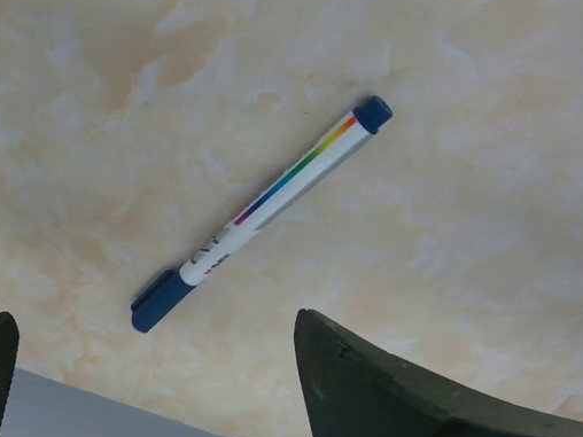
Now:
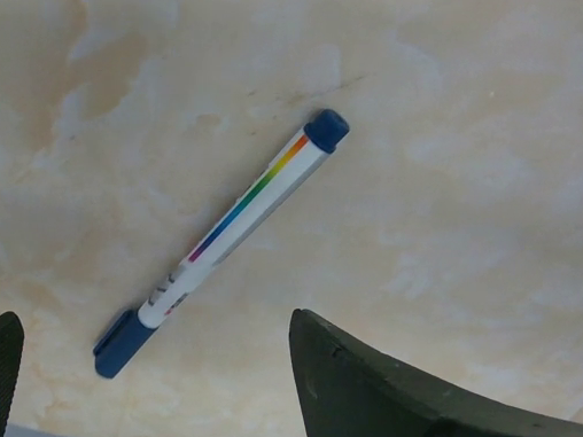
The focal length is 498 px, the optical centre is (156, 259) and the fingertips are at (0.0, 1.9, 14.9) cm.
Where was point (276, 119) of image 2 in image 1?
[328, 101]
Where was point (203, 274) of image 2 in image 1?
[245, 238]
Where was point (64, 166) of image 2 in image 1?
[134, 129]
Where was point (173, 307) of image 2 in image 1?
[214, 267]
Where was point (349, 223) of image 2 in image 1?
[380, 201]
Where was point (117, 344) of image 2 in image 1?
[154, 301]
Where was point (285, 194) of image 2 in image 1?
[327, 170]
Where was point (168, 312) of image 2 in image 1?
[208, 271]
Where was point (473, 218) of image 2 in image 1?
[490, 205]
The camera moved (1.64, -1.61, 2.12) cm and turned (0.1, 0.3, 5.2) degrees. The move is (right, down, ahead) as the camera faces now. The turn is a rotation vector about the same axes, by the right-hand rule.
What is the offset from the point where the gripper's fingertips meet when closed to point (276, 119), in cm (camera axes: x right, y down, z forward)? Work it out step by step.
Same point in image 1: (328, 101)
Lens distortion: small
Without the rotation = (328, 101) rotated by (-0.1, -0.3, -5.2) degrees = (310, 87)
Parallax in x = 310 - 276 = 34 px
Pixels from centre = 310 - 156 = 154 px
Depth = (focal length · move right - pixels from centre · move ahead) / parallax = (498 · 1.64 - 154 · 2.12) / 34 = (816.72 - 326.48) / 34 = 490.24 / 34 = 14.4 cm
Right of the camera = (x - centre x) · depth / focal length = (276 - 156) · 14.4 / 498 = 3.5 cm
Down from the camera = (y - centre y) · depth / focal length = (119 - 259) · 14.4 / 498 = -4.0 cm
Offset = (right, down, depth) - fingertips = (3.5, -4.0, 14.4) - (0.0, 1.9, 14.9) = (3.5, -5.9, -0.5) cm
Between the fingers? no
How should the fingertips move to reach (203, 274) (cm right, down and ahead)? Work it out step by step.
Same point in image 1: (245, 238)
Lens distortion: small
Without the rotation = (245, 238) rotated by (-0.1, -0.3, -5.2) degrees = (240, 231)
Parallax in y = 231 - 274 = -43 px
Pixels from centre = 231 - 259 = -28 px
Depth = (focal length · move down - pixels from centre · move ahead) / parallax = (498 · (-1.61) - (-28) · 2.12) / (-43) = (-801.78 - (-59.36)) / (-43) = -742.42 / (-43) = 17.3 cm
Right of the camera = (x - centre x) · depth / focal length = (203 - 156) · 17.3 / 498 = 1.6 cm
Down from the camera = (y - centre y) · depth / focal length = (274 - 259) · 17.3 / 498 = 0.5 cm
Offset = (right, down, depth) - fingertips = (1.6, 0.5, 17.3) - (0.0, 1.9, 14.9) = (1.6, -1.4, 2.4) cm
Between the fingers? no
